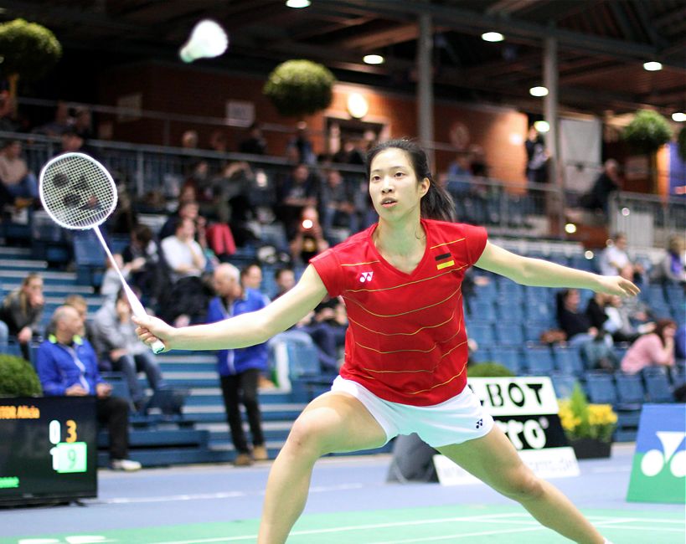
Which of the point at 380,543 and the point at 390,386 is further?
the point at 380,543

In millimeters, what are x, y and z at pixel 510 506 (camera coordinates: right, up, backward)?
(1324, -1857, -9203)

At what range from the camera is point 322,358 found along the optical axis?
14664 mm

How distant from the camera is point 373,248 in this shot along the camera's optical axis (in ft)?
15.6

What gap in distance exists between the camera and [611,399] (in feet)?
55.7

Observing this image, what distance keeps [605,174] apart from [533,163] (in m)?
1.59

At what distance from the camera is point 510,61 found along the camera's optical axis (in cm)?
2553

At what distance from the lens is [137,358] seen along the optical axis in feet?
42.5

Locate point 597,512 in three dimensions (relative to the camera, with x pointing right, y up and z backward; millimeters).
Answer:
(1906, -1803, -8719)

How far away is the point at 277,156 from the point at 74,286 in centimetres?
1070

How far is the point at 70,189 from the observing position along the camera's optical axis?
19.4 ft

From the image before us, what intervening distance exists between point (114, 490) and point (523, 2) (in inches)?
563

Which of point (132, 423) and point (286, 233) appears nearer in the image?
point (132, 423)

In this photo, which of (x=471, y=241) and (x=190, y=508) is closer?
(x=471, y=241)

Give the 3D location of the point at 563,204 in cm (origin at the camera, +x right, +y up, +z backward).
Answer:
(436, 133, -2305)

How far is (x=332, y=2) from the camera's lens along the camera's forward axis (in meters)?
19.5

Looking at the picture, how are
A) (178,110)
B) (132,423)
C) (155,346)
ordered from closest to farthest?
(155,346)
(132,423)
(178,110)

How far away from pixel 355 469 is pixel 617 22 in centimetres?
1466

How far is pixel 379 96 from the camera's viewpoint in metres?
27.3

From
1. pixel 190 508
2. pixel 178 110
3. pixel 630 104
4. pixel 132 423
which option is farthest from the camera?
pixel 630 104

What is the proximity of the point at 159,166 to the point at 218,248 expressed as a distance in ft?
9.99

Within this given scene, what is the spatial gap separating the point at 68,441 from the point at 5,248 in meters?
7.01

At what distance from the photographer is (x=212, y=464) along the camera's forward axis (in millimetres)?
12914
